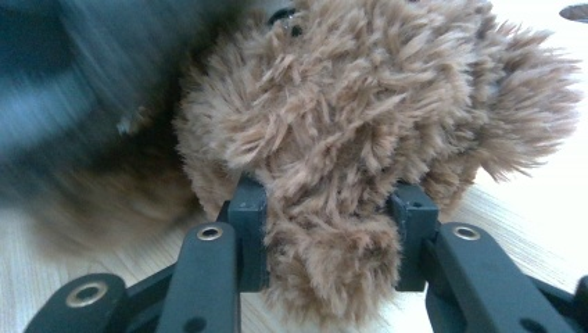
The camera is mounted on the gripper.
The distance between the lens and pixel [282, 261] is 0.080 m.
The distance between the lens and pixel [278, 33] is 0.080 m.
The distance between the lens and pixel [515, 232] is 0.136 m.
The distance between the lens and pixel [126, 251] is 0.163 m.
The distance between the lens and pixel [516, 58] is 0.083 m.
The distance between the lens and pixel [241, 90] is 0.084 m.
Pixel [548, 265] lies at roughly 0.124 m from the camera.
